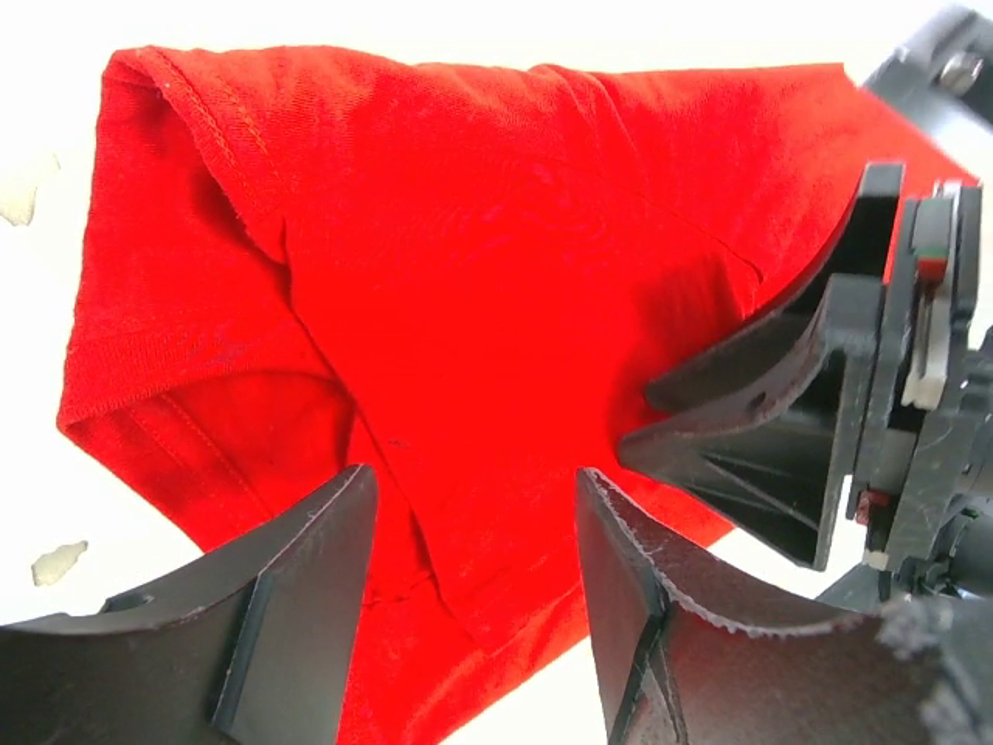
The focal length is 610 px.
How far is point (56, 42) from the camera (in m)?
0.136
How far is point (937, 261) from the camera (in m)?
0.143
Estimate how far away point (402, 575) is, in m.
0.207
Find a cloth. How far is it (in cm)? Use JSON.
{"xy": [429, 272], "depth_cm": 18.7}
